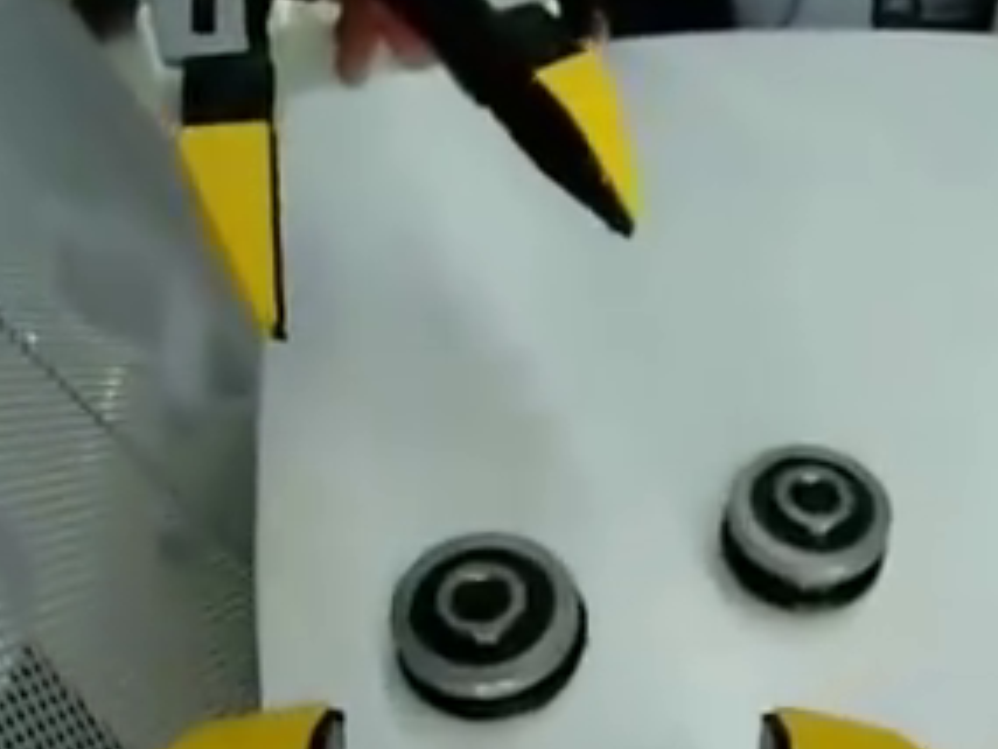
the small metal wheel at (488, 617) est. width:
4.1 cm.
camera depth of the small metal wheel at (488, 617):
15.0 cm.
